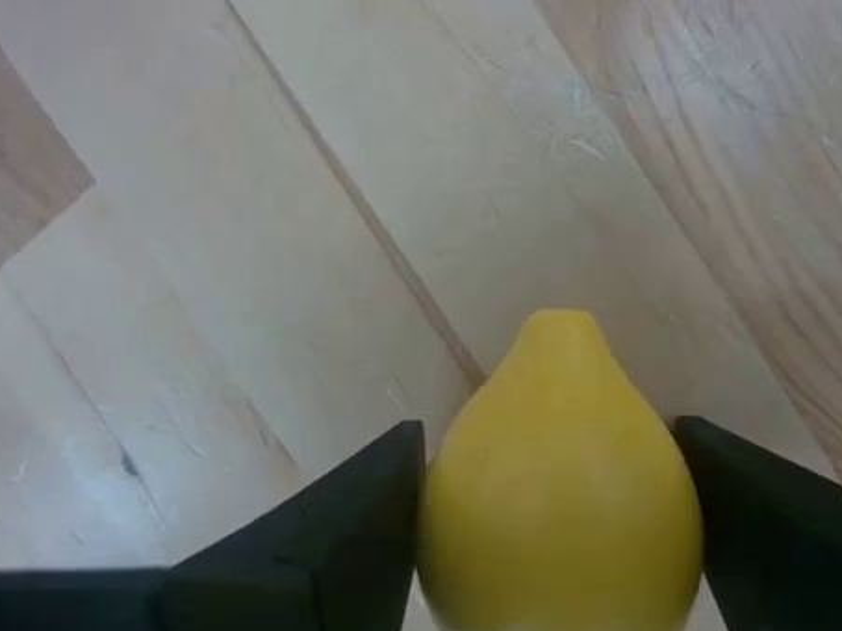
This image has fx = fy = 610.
- The yellow toy lemon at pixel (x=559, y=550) within 2 centimetres of the fingers' ends?
- no
